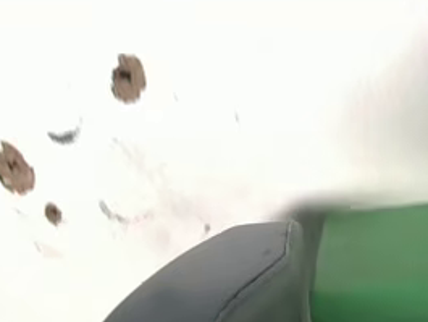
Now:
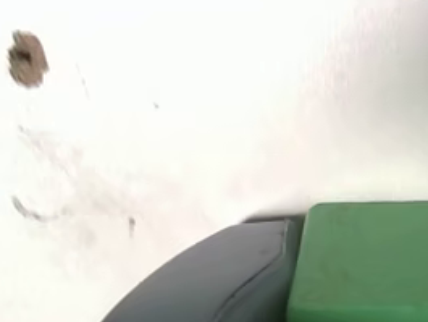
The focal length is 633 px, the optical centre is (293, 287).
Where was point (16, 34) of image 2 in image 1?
[121, 57]
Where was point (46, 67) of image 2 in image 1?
[144, 85]
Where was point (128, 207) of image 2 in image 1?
[203, 213]
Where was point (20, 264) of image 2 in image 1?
[99, 262]
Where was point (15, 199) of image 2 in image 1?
[102, 203]
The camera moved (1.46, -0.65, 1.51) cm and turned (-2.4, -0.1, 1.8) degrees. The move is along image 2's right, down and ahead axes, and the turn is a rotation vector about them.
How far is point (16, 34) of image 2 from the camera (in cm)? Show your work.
In image 1: (121, 57)
Lens distortion: small
With the camera's turn undone = (121, 57) rotated by (2.4, 0.1, -1.8) degrees = (112, 32)
Parallax in x = 112 - 16 = 96 px
Pixels from centre = 112 - 293 = -181 px
Depth = (focal length · move right - pixels from centre · move ahead) / parallax = (633 · 1.46 - (-181) · 1.51) / 96 = (924.18 - (-273.31)) / 96 = 1197.49 / 96 = 12.5 cm
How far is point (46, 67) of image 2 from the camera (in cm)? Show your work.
In image 1: (144, 85)
Lens distortion: small
With the camera's turn undone = (144, 85) rotated by (2.4, 0.1, -1.8) degrees = (136, 60)
Parallax in x = 136 - 46 = 90 px
Pixels from centre = 136 - 293 = -157 px
Depth = (focal length · move right - pixels from centre · move ahead) / parallax = (633 · 1.46 - (-157) · 1.51) / 90 = (924.18 - (-237.07)) / 90 = 1161.25 / 90 = 12.9 cm
